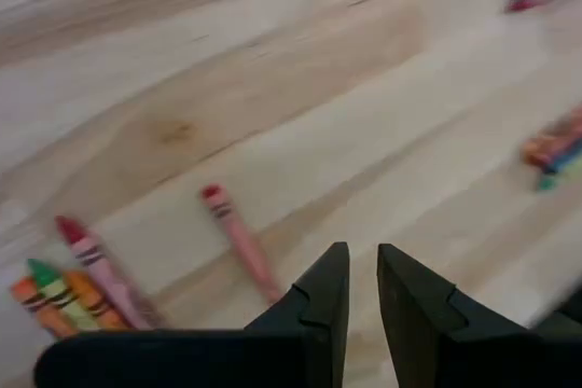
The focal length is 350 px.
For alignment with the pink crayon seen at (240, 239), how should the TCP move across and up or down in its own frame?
left: 5.8 centimetres; down: 2.8 centimetres

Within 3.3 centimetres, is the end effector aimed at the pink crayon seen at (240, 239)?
no

